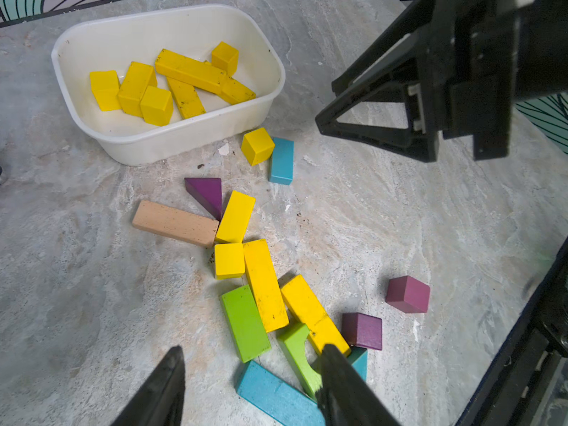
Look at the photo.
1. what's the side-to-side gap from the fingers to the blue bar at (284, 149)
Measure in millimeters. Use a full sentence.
The lateral move that lines the hand up with the blue bar at (284, 149) is 43 mm to the right.
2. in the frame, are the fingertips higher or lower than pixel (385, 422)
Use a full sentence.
In the frame, the fingertips appear higher than pixel (385, 422).
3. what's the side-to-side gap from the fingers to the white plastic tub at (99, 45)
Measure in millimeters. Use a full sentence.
The lateral move that lines the hand up with the white plastic tub at (99, 45) is 185 mm to the left.
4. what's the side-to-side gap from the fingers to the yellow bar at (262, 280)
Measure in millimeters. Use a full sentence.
The lateral move that lines the hand up with the yellow bar at (262, 280) is 11 mm to the right.
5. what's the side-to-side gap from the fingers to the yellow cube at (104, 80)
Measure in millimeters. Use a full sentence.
The lateral move that lines the hand up with the yellow cube at (104, 80) is 180 mm to the left.
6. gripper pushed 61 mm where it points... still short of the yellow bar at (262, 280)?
Yes.
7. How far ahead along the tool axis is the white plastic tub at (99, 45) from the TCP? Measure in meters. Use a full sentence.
The approach-axis offset between the TCP and the white plastic tub at (99, 45) is 0.283 m.
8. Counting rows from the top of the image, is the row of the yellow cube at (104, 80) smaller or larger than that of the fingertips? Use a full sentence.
The row number is smaller for the yellow cube at (104, 80).
